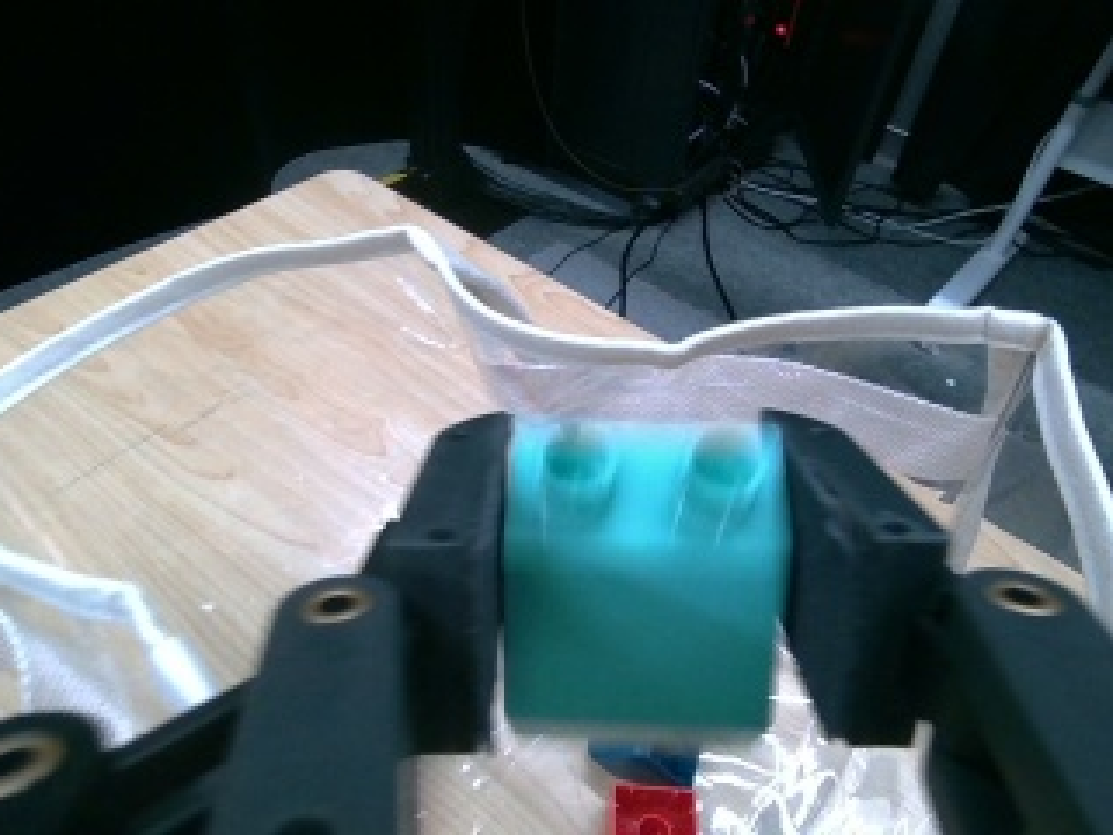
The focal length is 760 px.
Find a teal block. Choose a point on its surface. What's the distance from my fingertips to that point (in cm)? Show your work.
Where the fingertips would meet: at (632, 462), depth: about 11.2 cm
Teal block: at (648, 506), depth: about 8.7 cm
Ahead = object depth - fingertip depth = 8.7 - 11.2 = -2.5 cm
Right of the fingertips: about 0.0 cm
Down from the fingertips: about 0.4 cm
Total distance = sqrt(ahead^2 + right^2 + down^2) = sqrt((-2.5)^2 + 0.0^2 + 0.4^2) = 2.5 cm
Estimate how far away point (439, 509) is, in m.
0.079
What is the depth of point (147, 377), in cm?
42.7
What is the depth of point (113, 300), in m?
0.470
